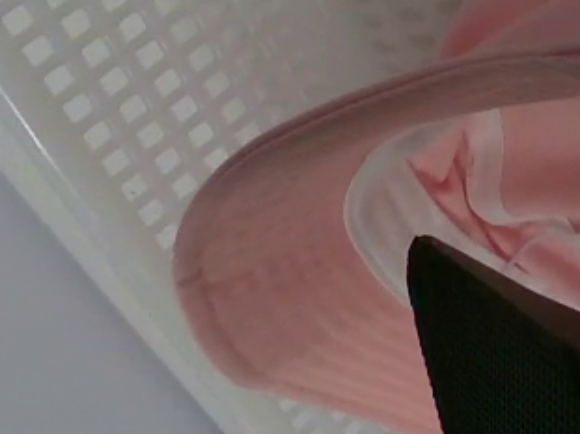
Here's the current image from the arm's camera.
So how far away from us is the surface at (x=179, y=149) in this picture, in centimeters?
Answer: 23.5 centimeters
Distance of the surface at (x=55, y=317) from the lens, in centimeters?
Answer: 69.4 centimeters
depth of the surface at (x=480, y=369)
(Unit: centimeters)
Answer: 12.3 centimeters
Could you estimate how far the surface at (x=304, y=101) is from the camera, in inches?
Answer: 10.0 inches
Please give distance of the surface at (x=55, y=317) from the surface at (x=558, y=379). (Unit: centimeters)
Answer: 65.6 centimeters
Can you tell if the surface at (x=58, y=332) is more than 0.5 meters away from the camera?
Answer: yep
